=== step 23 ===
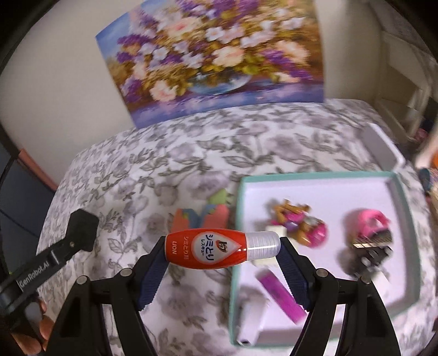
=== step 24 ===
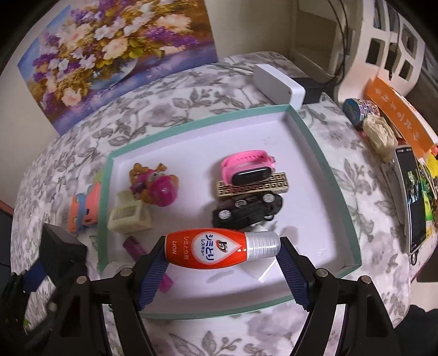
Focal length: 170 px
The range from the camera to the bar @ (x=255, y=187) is 0.18 m.
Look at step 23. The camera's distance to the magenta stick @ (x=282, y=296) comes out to 0.17 m.
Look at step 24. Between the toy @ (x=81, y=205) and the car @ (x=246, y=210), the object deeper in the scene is the toy.
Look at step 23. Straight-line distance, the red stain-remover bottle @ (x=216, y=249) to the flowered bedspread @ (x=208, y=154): 0.27 m.
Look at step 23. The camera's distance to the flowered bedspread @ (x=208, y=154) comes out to 0.34 m.
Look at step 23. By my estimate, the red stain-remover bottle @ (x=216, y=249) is 0.10 m from the camera.
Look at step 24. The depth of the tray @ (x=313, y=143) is 0.19 m.
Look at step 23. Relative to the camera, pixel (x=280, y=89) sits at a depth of 0.36 m.
